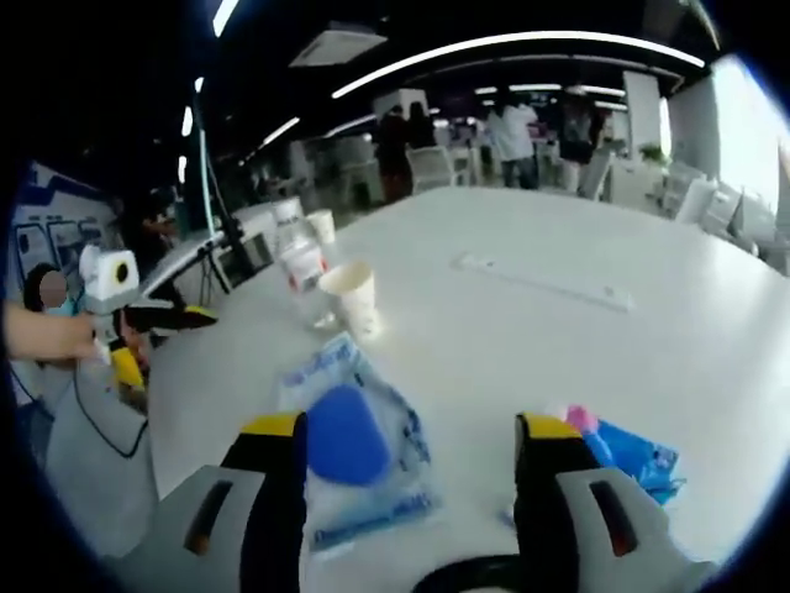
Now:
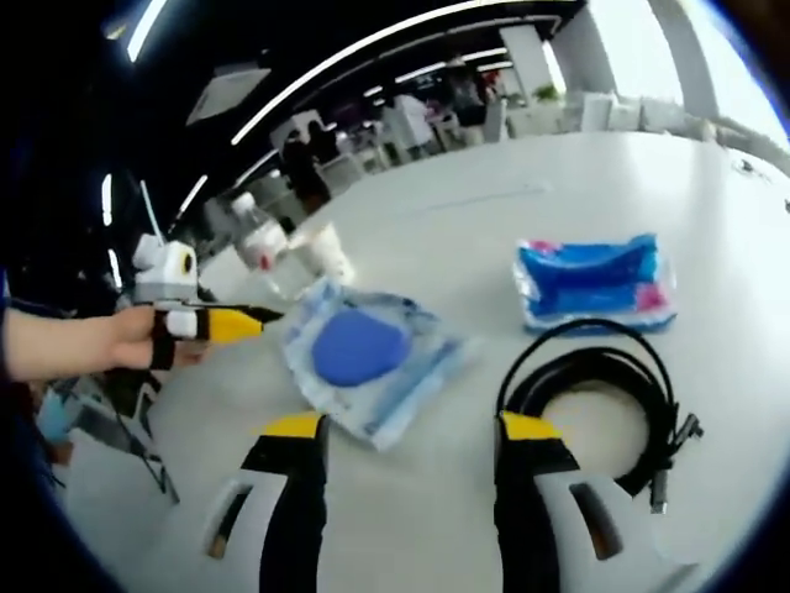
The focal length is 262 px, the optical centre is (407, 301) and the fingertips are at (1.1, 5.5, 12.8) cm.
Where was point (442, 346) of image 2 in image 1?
[416, 496]
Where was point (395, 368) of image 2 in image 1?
[368, 487]
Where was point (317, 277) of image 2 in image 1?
[340, 327]
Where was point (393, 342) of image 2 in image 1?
[376, 459]
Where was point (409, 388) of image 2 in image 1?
[365, 524]
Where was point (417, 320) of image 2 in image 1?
[409, 450]
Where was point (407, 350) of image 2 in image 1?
[386, 476]
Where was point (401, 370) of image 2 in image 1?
[372, 494]
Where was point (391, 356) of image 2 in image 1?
[370, 473]
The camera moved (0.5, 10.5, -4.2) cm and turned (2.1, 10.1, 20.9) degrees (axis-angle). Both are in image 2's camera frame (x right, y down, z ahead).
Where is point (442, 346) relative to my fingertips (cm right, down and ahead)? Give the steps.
In image 1: (416, 496)
Lens distortion: too large to triangulate
Depth ≈ 18.7 cm
Right of the camera = (x - centre x) * depth / focal length = (442 - 407) * 18.7 / 262 = 2.5 cm
Down from the camera = (y - centre y) * depth / focal length = (346 - 301) * 18.7 / 262 = 3.2 cm
From the fingertips = (right, down, depth) - fingertips = (2.5, 3.2, 18.7) - (1.1, 5.5, 12.8) = (1.4, -2.3, 5.9) cm
Between the fingers? no
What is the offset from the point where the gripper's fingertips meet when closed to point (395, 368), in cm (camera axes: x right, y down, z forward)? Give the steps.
In image 1: (368, 487)
Lens distortion: too large to triangulate
Depth ≈ 19.4 cm
Right of the camera = (x - centre x) * depth / focal length = (395 - 407) * 19.4 / 262 = -0.9 cm
Down from the camera = (y - centre y) * depth / focal length = (368 - 301) * 19.4 / 262 = 5.0 cm
From the fingertips = (right, down, depth) - fingertips = (-0.9, 5.0, 19.4) - (1.1, 5.5, 12.8) = (-2.0, -0.5, 6.6) cm
Between the fingers? no
